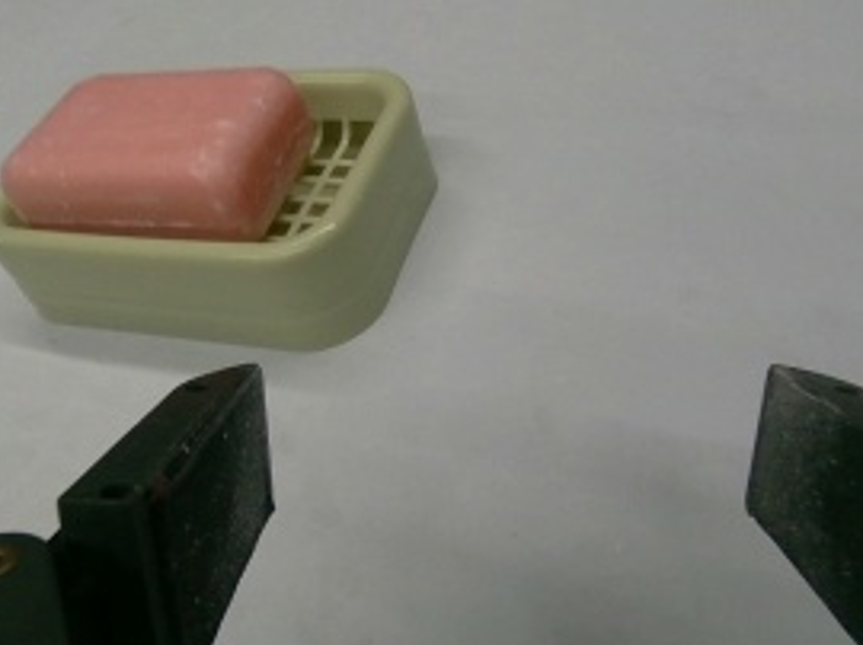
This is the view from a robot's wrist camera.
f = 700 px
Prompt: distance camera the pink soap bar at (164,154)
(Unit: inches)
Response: 7.1 inches

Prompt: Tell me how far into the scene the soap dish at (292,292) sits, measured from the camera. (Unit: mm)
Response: 174 millimeters

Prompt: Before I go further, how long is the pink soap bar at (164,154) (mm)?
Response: 81 millimeters

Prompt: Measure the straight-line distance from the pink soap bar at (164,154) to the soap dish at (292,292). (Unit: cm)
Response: 5.1 centimeters

